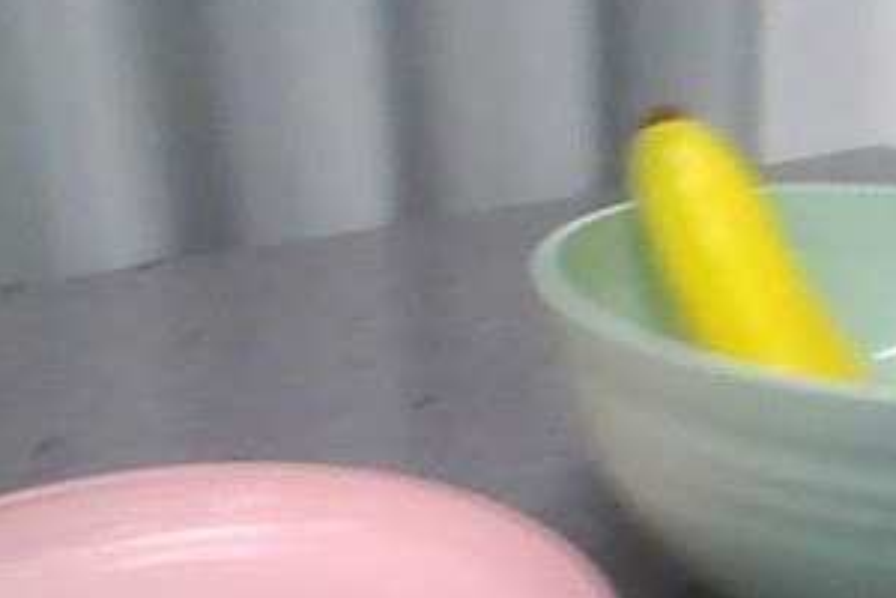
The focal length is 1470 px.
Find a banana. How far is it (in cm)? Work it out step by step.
Pixel: (745, 303)
Edge pixels: (669, 298), (781, 234)
Size in the image = √((781 − 669)² + (298 − 234)²) = 129 px
Physical size ≈ 3.8 cm
Distance from the camera = focal length × physical size ÷ size in the image = 1470 × 3.8 ÷ 129 = 43.3 cm
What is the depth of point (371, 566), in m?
0.39
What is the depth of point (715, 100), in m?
0.87
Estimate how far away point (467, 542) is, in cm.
38.9
